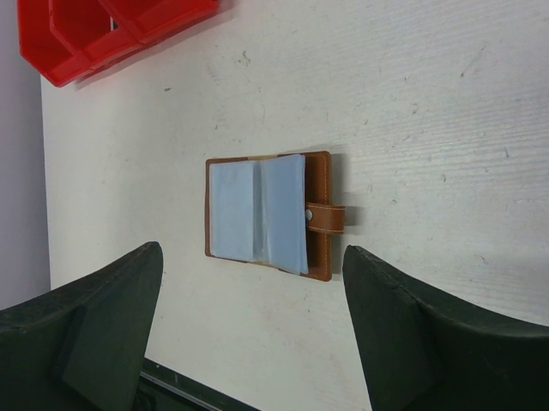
Which one is closer up, the spot at (182,139) or the spot at (521,168)?

The spot at (521,168).

The spot at (527,269) and the spot at (521,168): distance? (in inches)

2.4 inches.

Which sits in front relative to the camera, the spot at (177,281) or the spot at (506,236)?

The spot at (506,236).

Tell me the distance from the camera to the spot at (21,360). (in inches)

2.3 inches.

Depth of the spot at (498,222) from the viewer? (in inches)

9.4 inches.

What's the depth to the spot at (527,269)? (in inches)

9.1 inches.

